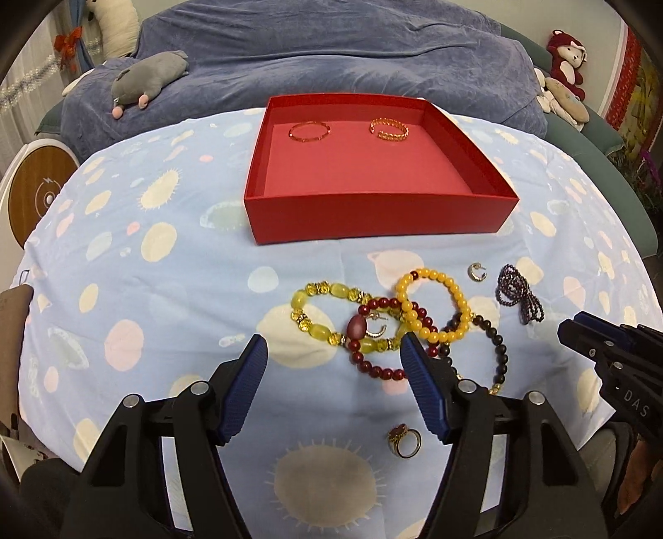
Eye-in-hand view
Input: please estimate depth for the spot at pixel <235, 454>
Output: 12 cm
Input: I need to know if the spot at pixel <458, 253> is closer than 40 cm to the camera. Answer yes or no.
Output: yes
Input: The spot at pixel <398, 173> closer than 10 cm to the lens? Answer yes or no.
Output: no
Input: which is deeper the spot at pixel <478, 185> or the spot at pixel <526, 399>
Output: the spot at pixel <478, 185>
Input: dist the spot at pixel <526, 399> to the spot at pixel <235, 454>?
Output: 16 cm
